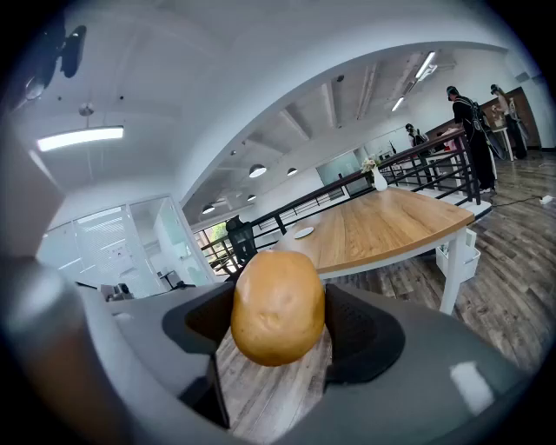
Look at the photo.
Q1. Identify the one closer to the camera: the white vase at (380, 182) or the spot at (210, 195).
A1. the white vase at (380, 182)

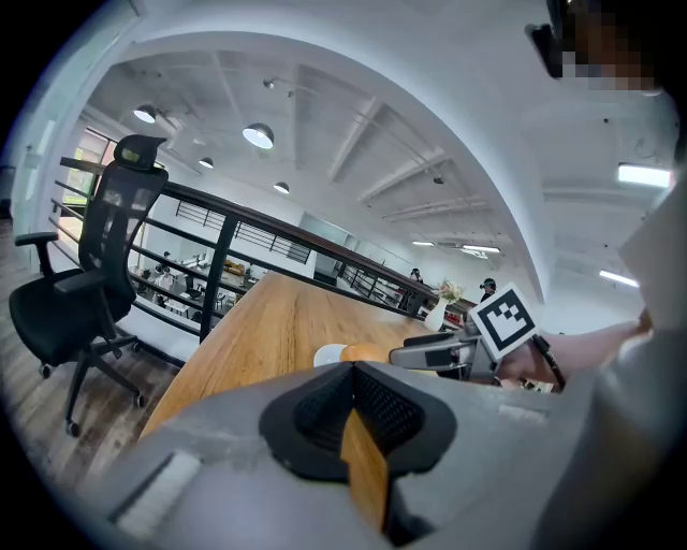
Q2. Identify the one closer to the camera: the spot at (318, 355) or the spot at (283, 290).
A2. the spot at (318, 355)

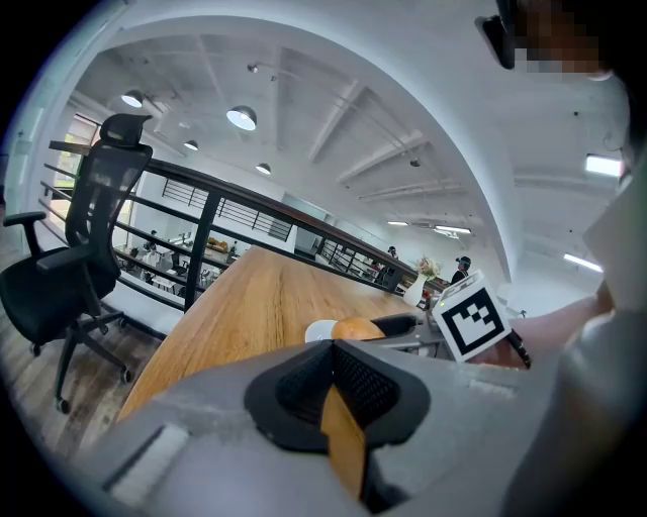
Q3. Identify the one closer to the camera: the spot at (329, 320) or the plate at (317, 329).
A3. the plate at (317, 329)

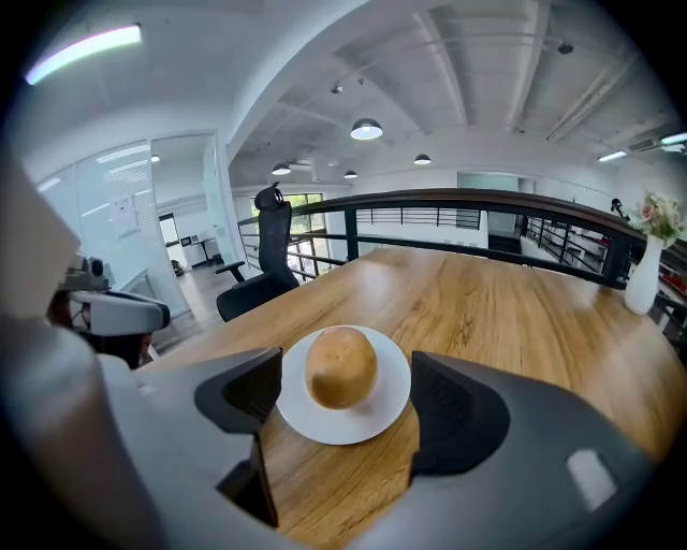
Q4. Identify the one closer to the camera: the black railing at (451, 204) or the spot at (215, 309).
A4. the black railing at (451, 204)

